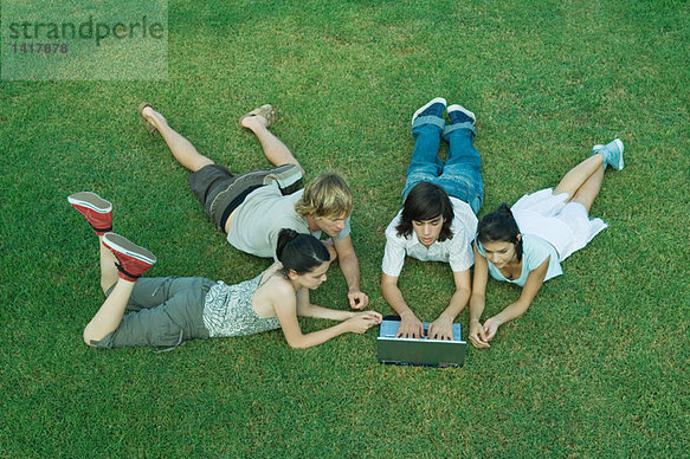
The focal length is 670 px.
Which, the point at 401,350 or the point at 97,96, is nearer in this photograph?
the point at 401,350

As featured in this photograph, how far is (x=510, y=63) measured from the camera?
720cm

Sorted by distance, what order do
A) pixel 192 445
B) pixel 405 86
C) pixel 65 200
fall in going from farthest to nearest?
pixel 405 86 > pixel 65 200 > pixel 192 445

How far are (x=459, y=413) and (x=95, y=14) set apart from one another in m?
6.55

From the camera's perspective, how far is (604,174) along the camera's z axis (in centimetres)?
589

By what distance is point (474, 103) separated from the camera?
6.74 metres

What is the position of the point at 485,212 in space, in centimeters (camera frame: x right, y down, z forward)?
(120, -15, 571)

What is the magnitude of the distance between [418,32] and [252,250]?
3779mm

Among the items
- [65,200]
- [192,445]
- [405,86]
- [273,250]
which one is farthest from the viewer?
[405,86]

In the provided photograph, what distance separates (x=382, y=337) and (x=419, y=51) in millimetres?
4147

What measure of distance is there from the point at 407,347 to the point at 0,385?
107 inches

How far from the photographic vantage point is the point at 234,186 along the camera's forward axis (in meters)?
5.51

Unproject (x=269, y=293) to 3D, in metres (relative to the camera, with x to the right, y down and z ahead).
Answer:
(-0.50, 0.42, 4.43)

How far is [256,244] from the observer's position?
16.8 ft

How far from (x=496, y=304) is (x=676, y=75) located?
368 centimetres

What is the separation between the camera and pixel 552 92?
681cm

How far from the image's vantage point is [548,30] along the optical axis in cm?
760

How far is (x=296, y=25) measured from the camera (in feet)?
25.9

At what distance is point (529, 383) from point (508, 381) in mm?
137

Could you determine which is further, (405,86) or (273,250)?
(405,86)

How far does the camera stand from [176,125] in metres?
6.70

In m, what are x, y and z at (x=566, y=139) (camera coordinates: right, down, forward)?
(2.07, -0.85, 6.30)

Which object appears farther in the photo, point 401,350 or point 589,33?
point 589,33
